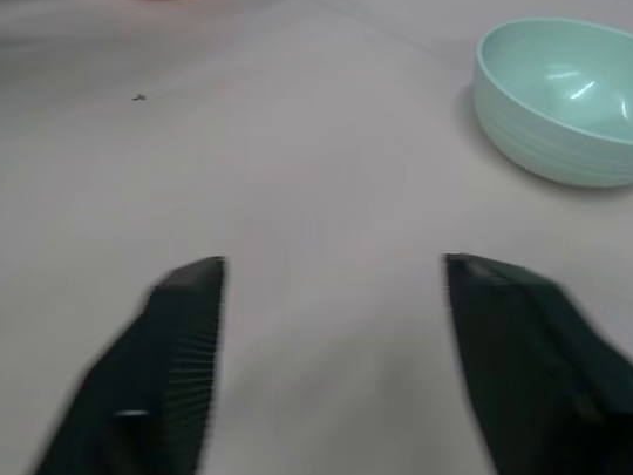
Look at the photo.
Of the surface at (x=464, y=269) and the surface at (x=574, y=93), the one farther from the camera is the surface at (x=574, y=93).
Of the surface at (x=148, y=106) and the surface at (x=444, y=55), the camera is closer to the surface at (x=148, y=106).
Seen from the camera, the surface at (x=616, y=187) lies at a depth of 275 mm.
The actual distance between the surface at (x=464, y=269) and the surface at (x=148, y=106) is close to 252 mm.
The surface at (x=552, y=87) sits 305 mm from the camera.
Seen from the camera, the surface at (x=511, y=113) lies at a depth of 242 mm.
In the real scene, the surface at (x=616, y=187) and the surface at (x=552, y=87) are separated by 78 mm, point to point.
